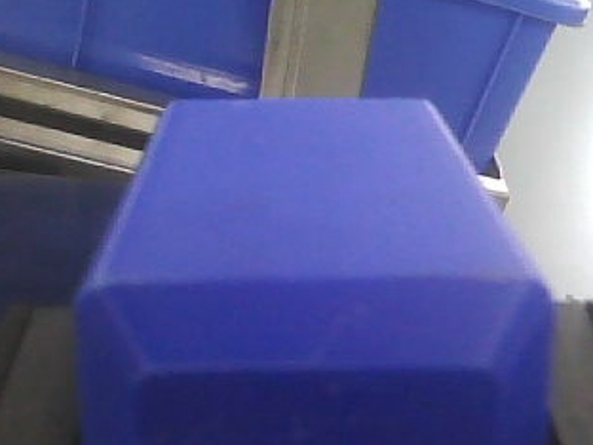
Who is nearer to the camera, pixel (x=459, y=364) or pixel (x=65, y=174)? -> pixel (x=459, y=364)
I'd like the distance from the camera to pixel (x=424, y=238). (in inches) -> 3.2
how far pixel (x=434, y=318) from pixel (x=424, y=238)
(in inches) -> 0.4
